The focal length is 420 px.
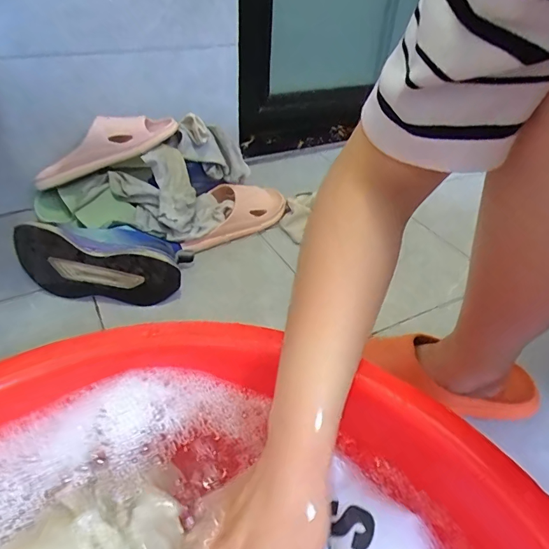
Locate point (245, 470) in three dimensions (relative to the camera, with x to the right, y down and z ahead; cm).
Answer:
(-2.2, 14.7, 31.6)

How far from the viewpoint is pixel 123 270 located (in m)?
0.593

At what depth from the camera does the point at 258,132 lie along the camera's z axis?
1.072 meters

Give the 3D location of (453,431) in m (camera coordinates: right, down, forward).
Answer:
(0.122, 0.107, 0.287)

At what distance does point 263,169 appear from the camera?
1.005m

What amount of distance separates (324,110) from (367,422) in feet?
3.334

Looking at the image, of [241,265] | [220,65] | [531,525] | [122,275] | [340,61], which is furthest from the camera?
[340,61]

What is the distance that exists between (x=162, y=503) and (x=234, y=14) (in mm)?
926

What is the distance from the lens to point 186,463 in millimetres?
316

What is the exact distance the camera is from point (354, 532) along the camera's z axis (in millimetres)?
277

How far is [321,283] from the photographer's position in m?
0.294

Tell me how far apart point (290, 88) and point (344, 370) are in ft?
3.237

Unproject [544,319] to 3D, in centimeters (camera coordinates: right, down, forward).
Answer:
(23.5, 3.9, 36.7)

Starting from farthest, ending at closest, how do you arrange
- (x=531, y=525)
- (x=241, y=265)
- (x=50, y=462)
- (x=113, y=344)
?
(x=241, y=265), (x=113, y=344), (x=50, y=462), (x=531, y=525)

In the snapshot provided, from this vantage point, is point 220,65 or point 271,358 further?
point 220,65

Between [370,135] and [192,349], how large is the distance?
22.3 centimetres

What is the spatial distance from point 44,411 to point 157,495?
0.115 metres

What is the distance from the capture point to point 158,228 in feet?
2.393

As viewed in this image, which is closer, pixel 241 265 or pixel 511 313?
pixel 511 313

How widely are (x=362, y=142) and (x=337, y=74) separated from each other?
3.238 feet

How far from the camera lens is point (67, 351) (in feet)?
1.131

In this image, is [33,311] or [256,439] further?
[33,311]

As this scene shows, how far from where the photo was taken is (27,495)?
0.975ft
